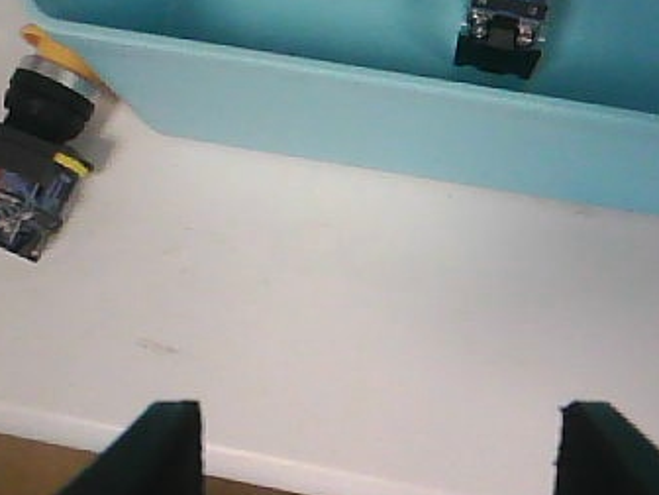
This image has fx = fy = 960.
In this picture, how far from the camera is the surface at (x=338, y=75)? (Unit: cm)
The camera depth at the surface at (x=338, y=75) is 26.6 centimeters.

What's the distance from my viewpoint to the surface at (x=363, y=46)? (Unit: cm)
The distance from the camera to the surface at (x=363, y=46) comes out to 37.1 centimeters.

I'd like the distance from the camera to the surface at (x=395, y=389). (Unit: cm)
Relative to the camera, the surface at (x=395, y=389) sits at a depth of 34.3 centimeters.

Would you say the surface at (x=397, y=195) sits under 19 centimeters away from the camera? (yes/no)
no

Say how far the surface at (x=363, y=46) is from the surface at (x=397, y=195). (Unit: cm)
Going straight from the surface at (x=363, y=46) to the surface at (x=397, y=195) covers 6.1 centimeters.

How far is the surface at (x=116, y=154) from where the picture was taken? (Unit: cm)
The depth of the surface at (x=116, y=154) is 36.5 centimeters.

